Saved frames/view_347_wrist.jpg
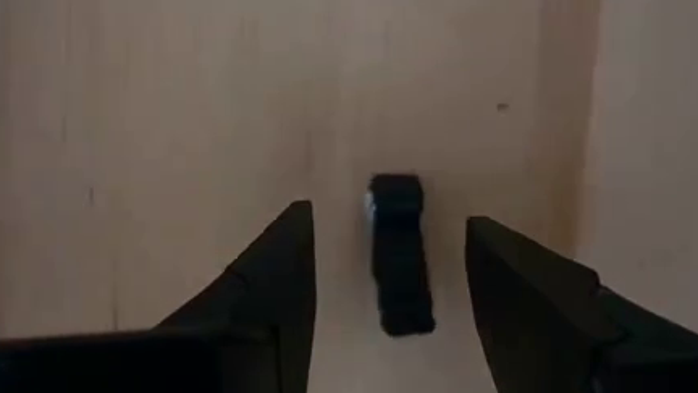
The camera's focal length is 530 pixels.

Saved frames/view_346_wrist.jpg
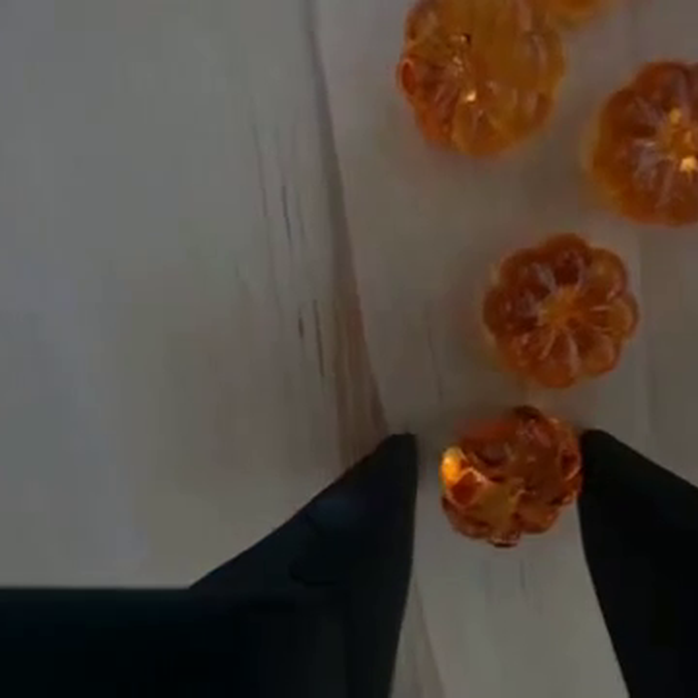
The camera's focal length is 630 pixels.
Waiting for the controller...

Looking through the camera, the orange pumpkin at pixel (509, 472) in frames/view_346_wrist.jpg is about 0.09 m away.
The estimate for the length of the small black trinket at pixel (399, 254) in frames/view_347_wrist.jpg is 0.04 m.
